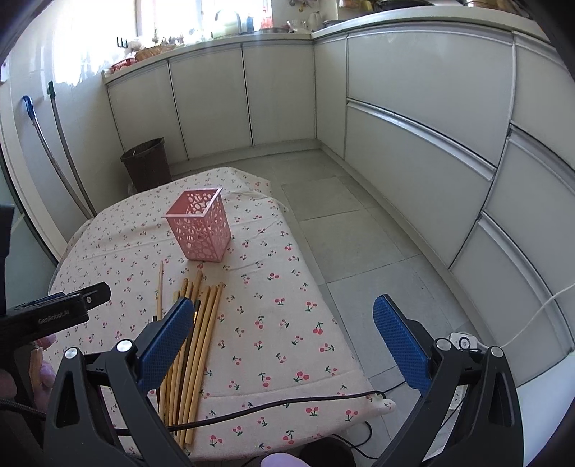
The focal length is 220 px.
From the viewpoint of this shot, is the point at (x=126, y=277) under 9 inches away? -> No.
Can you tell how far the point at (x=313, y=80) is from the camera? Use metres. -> Roughly 1.042 metres from the viewpoint.
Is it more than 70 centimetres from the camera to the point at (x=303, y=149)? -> Yes.
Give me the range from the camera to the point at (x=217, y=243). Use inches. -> About 13.6 inches from the camera.
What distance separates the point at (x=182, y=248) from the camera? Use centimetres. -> I'd estimate 34.8 centimetres.
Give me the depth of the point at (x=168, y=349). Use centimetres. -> Its depth is about 7.5 centimetres.
